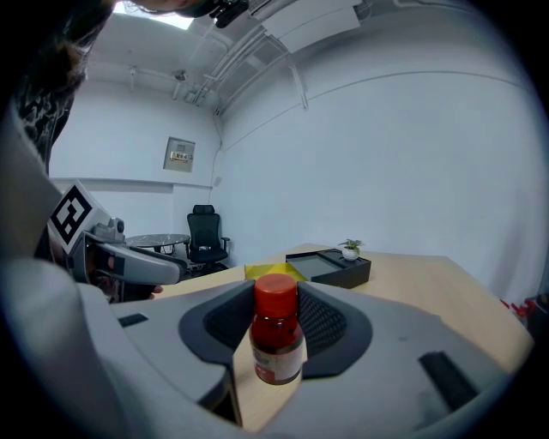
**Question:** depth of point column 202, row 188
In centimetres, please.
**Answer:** 210.0 centimetres.

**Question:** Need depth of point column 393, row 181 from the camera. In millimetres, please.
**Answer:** 653 millimetres.

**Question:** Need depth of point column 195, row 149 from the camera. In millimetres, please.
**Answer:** 1915 millimetres.

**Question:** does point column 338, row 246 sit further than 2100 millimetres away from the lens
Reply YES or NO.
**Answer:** NO.

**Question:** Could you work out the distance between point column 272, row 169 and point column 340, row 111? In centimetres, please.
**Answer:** 85.7 centimetres.

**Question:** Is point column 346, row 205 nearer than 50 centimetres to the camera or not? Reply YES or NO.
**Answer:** NO.

